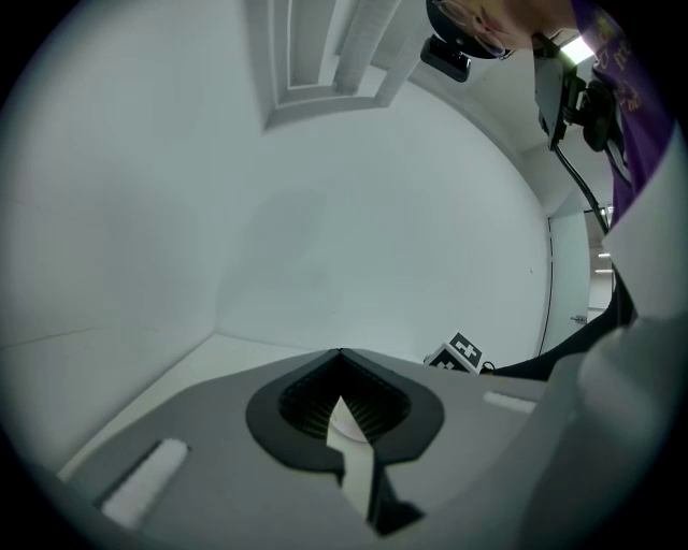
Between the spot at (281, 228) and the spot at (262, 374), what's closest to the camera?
The spot at (262, 374)

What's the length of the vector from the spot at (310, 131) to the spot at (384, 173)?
Around 0.368m

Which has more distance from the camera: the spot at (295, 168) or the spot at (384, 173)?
The spot at (384, 173)

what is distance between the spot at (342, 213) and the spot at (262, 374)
Around 0.584m

